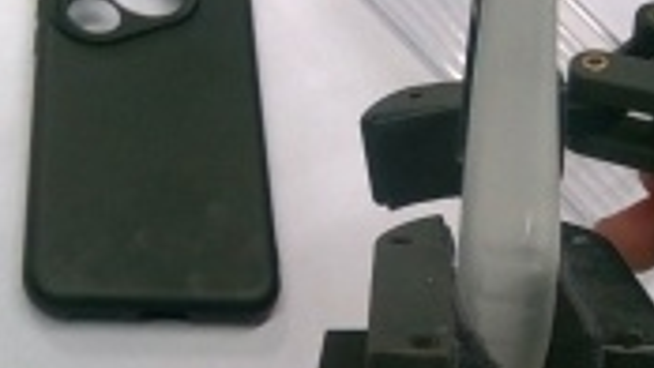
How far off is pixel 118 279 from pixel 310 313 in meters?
0.063

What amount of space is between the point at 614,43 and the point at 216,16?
0.682 feet

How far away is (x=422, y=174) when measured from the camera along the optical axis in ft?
0.538

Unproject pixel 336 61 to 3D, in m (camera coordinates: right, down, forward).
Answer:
(0.005, -0.049, 0.342)

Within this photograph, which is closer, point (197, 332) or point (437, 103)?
point (437, 103)

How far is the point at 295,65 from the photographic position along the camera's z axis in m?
0.334

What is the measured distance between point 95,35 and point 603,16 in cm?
25.7

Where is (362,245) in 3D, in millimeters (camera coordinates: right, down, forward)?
(13, 23, 294)

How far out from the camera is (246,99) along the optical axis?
30.3cm

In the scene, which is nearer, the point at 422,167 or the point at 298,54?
the point at 422,167

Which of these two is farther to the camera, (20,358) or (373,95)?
(373,95)

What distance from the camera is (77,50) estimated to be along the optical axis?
292 mm

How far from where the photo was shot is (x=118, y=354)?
0.244 m

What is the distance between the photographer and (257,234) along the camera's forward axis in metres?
0.272

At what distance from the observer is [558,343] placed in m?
0.084

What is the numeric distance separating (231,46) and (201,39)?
0.011 m

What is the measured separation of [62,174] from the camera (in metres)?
0.263
